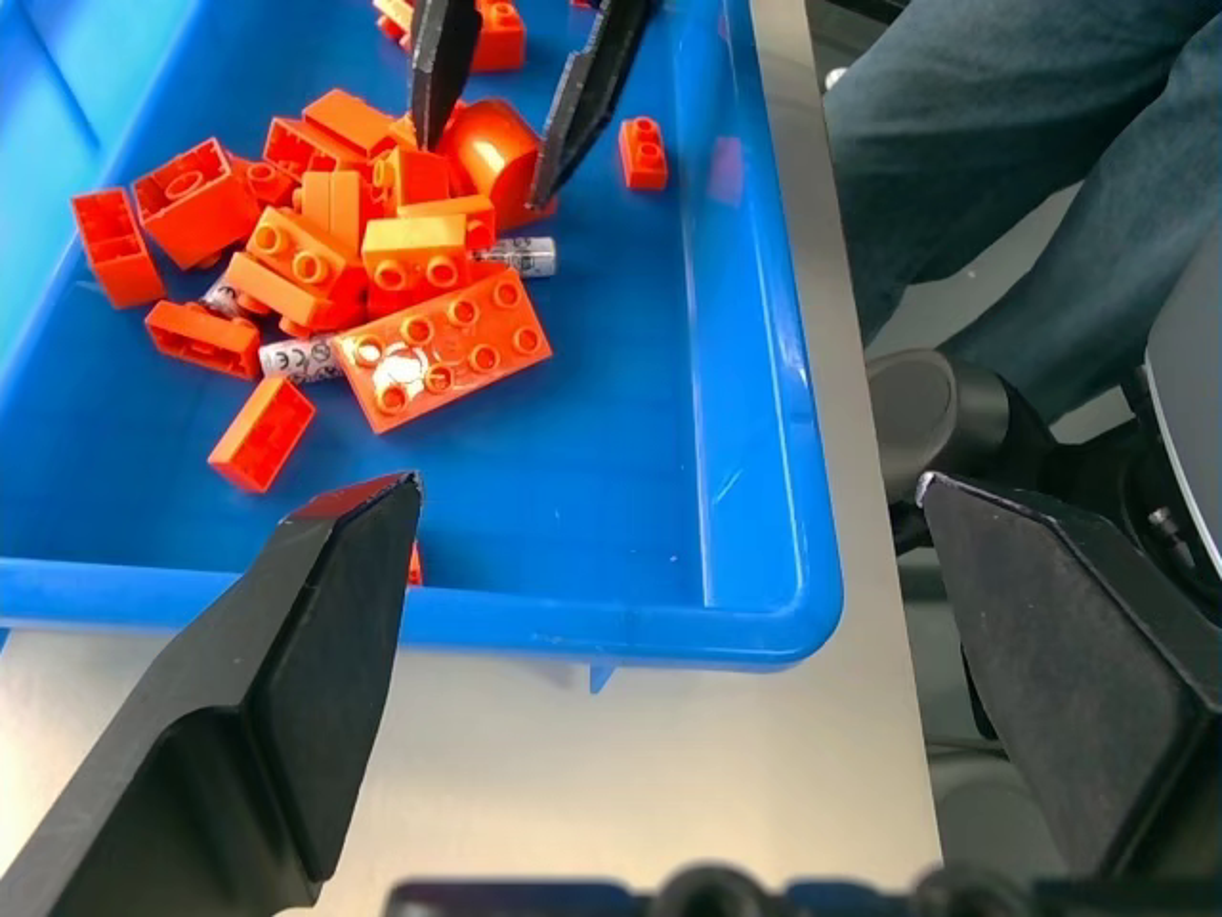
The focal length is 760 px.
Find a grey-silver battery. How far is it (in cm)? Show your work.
Position in the image: (302, 362)
Endpoints: (260, 364), (334, 358)
Apparent span = √((334 - 260)² + (364 - 358)²) = 74 px
Actual span ≈ 2.0 cm
Distance = focal length · actual span / apparent span = 760 · 2.0 / 74 = 20.5 cm
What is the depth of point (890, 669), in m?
0.210
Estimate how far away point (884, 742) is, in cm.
20.0
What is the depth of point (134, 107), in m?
0.247
